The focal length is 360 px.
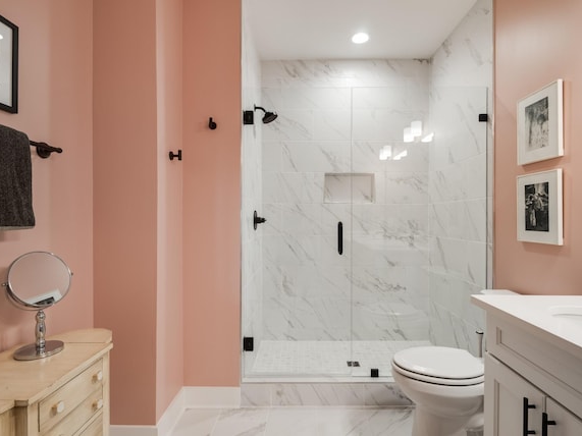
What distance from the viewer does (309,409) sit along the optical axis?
7.09 ft

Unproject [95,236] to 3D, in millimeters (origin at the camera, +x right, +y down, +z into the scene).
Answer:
(-988, 95, 1829)

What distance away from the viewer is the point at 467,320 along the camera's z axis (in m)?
2.27

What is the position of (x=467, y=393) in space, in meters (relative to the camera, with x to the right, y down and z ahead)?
(0.75, 0.74, 1.50)

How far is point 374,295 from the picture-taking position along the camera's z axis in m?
2.74

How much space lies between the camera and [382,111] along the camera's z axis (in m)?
2.70

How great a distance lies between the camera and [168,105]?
1.98m

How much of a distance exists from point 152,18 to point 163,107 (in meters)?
0.42

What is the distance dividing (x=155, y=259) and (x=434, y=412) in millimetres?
1494

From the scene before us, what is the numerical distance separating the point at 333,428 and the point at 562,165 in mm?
1723

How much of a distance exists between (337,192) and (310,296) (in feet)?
2.83

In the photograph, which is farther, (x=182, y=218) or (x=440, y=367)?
(x=182, y=218)

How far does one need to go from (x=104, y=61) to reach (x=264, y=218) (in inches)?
57.2

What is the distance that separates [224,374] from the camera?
219 cm

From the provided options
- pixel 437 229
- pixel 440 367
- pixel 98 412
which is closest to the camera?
pixel 98 412

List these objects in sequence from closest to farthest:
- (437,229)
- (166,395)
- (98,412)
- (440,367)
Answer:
(98,412) → (440,367) → (166,395) → (437,229)

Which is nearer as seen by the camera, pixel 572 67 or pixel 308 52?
pixel 572 67

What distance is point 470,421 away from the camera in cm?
163

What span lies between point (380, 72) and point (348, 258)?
166 centimetres

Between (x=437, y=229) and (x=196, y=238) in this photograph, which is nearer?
(x=196, y=238)

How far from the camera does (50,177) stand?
1.52 m

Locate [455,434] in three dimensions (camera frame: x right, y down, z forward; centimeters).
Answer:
(74, 98, 160)

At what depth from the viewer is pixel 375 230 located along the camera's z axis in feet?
9.06
